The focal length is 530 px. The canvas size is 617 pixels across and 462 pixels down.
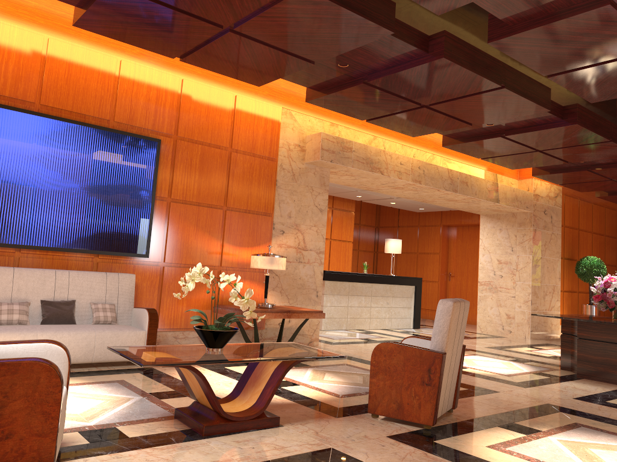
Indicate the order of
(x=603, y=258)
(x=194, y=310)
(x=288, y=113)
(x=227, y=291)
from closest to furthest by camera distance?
1. (x=194, y=310)
2. (x=227, y=291)
3. (x=288, y=113)
4. (x=603, y=258)

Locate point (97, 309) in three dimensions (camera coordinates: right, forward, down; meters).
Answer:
(-2.21, 5.60, 1.05)

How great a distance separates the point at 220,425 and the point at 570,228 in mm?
12298

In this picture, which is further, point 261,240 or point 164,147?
point 261,240

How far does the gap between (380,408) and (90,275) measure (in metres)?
3.43

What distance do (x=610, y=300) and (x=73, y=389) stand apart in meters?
6.45

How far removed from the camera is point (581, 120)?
7137 millimetres

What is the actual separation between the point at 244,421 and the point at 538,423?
8.01ft

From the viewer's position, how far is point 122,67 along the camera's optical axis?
6.33 m

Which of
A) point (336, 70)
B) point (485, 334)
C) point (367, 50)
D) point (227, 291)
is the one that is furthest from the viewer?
point (485, 334)

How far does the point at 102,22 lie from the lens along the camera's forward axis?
500 cm

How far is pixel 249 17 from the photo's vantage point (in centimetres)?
475

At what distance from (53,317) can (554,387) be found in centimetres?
543

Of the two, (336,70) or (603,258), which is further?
(603,258)

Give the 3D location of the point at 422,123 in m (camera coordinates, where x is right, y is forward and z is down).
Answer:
(1.60, 7.51, -1.21)

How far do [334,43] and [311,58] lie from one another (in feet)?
1.54

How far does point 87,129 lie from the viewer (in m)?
5.99

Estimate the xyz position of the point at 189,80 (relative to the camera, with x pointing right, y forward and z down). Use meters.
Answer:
(-1.54, 6.91, -1.68)

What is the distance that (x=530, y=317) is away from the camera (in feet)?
37.4

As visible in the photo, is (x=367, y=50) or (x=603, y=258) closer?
(x=367, y=50)

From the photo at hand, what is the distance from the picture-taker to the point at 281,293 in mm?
7711

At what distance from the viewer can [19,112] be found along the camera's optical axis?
5563 millimetres

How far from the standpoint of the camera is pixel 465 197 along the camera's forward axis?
33.9 feet
